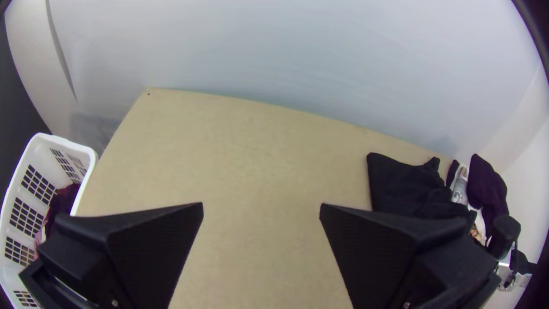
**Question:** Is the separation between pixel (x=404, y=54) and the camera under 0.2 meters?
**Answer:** Nope.

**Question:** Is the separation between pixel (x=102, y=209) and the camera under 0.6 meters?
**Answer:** Yep.

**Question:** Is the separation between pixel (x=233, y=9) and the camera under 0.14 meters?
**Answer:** Nope.

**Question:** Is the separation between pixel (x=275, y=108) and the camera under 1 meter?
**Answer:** Yep.

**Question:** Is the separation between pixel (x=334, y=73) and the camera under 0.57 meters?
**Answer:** Yep.

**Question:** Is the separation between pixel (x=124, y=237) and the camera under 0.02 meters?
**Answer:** Nope.

